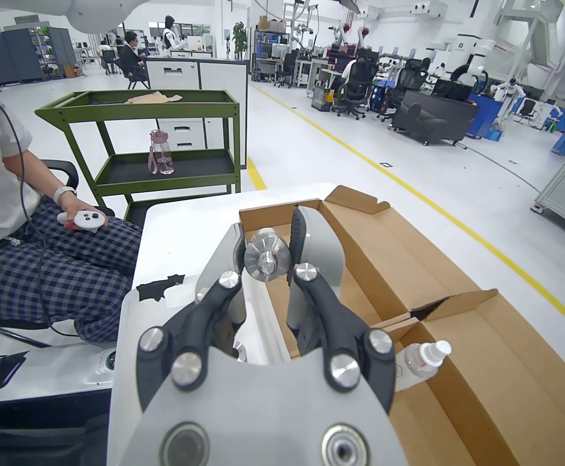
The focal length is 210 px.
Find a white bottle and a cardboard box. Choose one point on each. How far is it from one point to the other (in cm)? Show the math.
White bottle: pixel (418, 361), depth ≈ 23.4 cm
Cardboard box: pixel (471, 398), depth ≈ 24.1 cm
Offset in the image plane ≈ 10.8 cm
Depth offset = 24.1 - 23.4 = 0.7 cm
Distance = sqrt(offset in the image plane^2 + depth offset^2) = sqrt(10.8^2 + 0.7^2) = 10.8 cm
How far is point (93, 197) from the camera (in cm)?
154.8
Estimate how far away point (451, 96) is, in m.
3.054
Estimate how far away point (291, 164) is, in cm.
224.4
